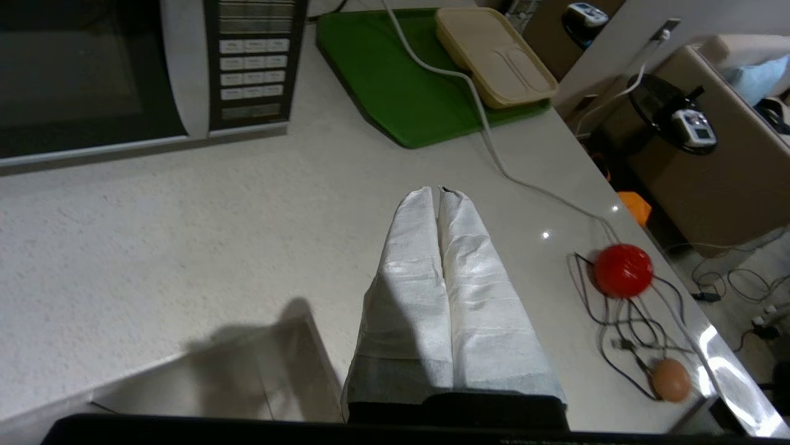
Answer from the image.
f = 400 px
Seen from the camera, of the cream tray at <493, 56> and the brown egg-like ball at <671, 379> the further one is the cream tray.
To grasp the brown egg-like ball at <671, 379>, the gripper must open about 51mm.
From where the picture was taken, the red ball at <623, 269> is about 543mm away.
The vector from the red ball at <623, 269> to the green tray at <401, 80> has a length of 441mm.
